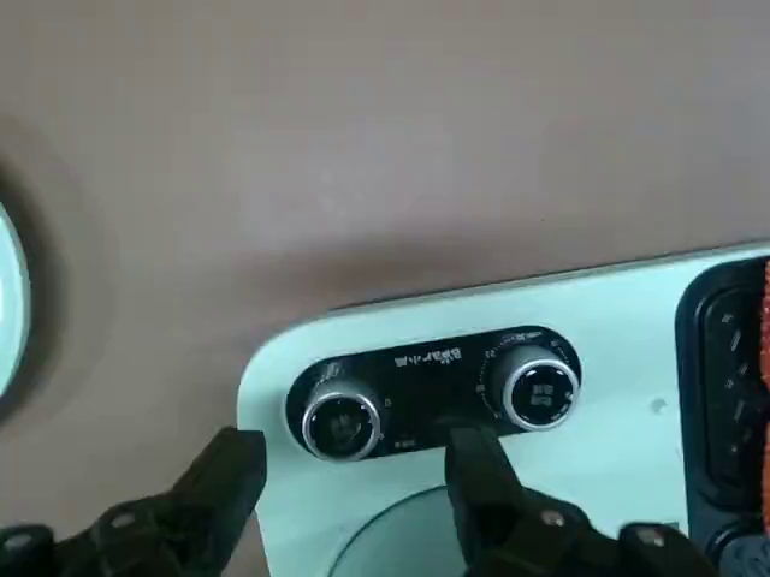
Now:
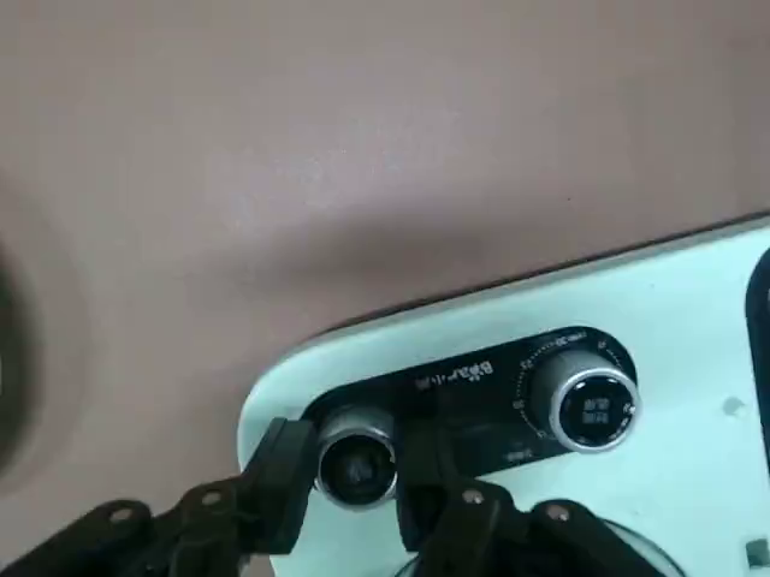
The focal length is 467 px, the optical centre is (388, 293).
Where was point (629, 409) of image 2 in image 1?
[569, 396]
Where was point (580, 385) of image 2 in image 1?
[531, 372]
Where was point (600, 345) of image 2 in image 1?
[553, 343]
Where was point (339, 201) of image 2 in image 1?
[344, 200]
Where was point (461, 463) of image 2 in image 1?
[427, 433]
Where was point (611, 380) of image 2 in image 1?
[559, 372]
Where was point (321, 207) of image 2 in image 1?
[328, 203]
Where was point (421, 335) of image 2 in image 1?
[404, 321]
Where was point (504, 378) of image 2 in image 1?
[470, 364]
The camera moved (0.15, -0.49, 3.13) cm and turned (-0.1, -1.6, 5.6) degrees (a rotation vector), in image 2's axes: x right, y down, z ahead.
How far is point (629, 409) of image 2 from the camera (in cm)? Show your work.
In image 1: (569, 396)
Lens distortion: small
With the camera's turn undone = (569, 396) rotated by (0.1, 1.6, -5.6) degrees = (593, 377)
Shift in x = 593 - 629 = -36 px
Pixels from centre = 593 - 388 = 205 px
Depth = (focal length * move right - pixels from centre * move ahead) / shift = (467 * 0.15 - 205 * 3.13) / (-36) = (70.05 - 641.65) / (-36) = -571.6 / (-36) = 15.9 cm
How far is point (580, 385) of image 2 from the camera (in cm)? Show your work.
In image 1: (531, 372)
Lens distortion: small
With the camera's turn undone = (531, 372) rotated by (0.1, 1.6, -5.6) degrees = (552, 357)
Shift in x = 552 - 580 = -28 px
Pixels from centre = 552 - 388 = 164 px
Depth = (focal length * move right - pixels from centre * move ahead) / shift = (467 * 0.15 - 164 * 3.13) / (-28) = (70.05 - 513.32) / (-28) = -443.27 / (-28) = 15.8 cm
